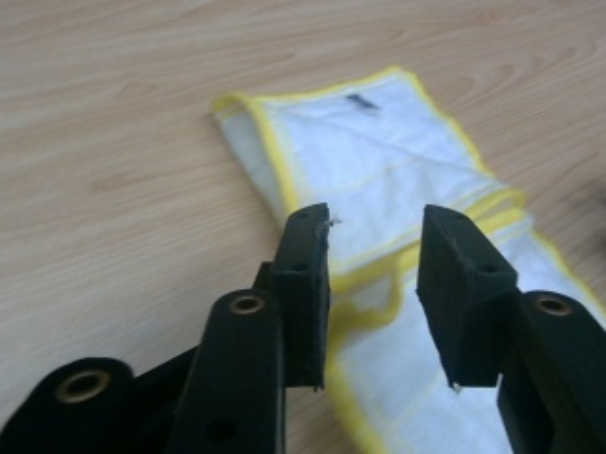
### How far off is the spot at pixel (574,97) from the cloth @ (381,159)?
around 8.3 inches

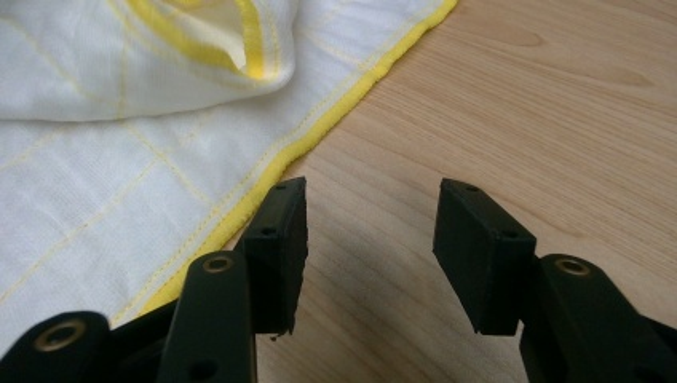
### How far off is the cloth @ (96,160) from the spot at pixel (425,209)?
around 5.3 inches

